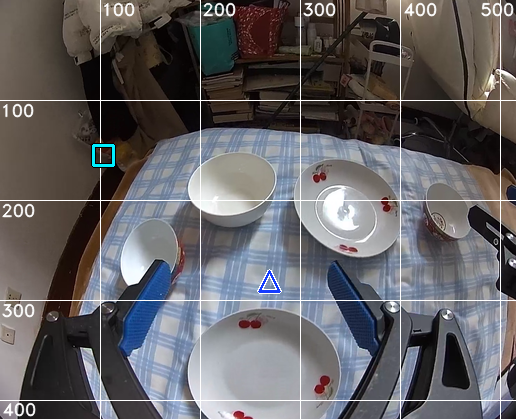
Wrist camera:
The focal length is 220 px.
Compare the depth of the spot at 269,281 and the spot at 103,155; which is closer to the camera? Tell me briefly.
The spot at 269,281, it seems.
